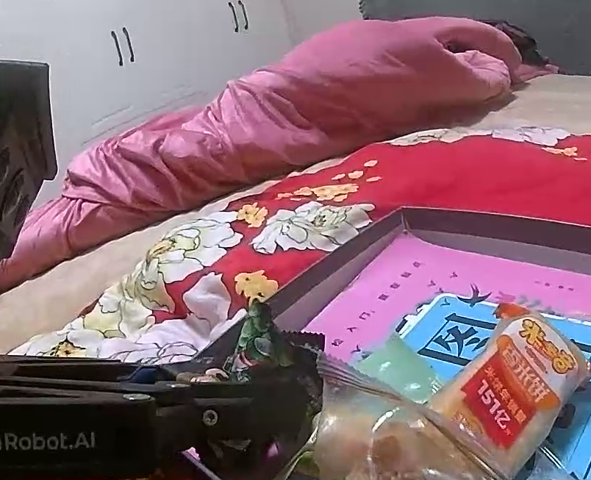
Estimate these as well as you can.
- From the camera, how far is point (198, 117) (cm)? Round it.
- It's about 81 centimeters away.
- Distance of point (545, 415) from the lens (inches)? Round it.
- It's roughly 5 inches from the lens.
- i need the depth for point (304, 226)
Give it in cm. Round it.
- Roughly 37 centimeters from the viewpoint.
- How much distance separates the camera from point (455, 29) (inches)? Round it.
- That's 43 inches.
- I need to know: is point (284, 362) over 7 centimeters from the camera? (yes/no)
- Yes.
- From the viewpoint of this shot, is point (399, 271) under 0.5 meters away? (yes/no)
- Yes.
